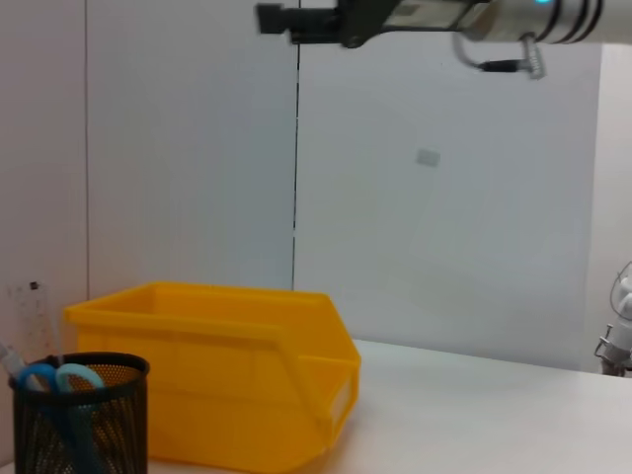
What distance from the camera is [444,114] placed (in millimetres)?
812

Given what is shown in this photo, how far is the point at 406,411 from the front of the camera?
1.976ft

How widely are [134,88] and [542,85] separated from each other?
49.8 centimetres

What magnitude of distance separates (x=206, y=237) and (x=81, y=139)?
215 millimetres

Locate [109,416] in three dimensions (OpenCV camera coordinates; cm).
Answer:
(-11.8, 10.4, 35.7)

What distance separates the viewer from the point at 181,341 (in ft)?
1.508

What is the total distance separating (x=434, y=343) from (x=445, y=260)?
4.65 inches

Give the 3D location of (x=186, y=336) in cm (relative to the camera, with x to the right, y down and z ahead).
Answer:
(-9.3, 7.4, 45.8)

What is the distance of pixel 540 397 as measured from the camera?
0.653m

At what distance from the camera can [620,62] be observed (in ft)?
7.263

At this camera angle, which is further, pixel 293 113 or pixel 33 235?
pixel 293 113

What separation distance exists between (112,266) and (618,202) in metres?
2.154

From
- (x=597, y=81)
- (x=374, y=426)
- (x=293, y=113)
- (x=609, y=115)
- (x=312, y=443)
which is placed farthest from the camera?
(x=609, y=115)

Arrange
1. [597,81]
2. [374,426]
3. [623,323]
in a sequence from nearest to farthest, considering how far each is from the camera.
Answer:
[374,426]
[597,81]
[623,323]

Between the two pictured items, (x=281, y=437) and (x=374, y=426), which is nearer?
(x=281, y=437)

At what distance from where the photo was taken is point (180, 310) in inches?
23.48

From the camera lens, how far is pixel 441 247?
0.827 meters

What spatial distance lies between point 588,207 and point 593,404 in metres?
0.249

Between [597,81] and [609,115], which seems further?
[609,115]

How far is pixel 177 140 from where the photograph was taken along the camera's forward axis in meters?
0.649

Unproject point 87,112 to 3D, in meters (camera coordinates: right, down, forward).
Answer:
(-0.195, -0.112, 0.533)

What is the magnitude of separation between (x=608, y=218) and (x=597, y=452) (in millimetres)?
1975

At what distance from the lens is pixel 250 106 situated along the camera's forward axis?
0.779 meters
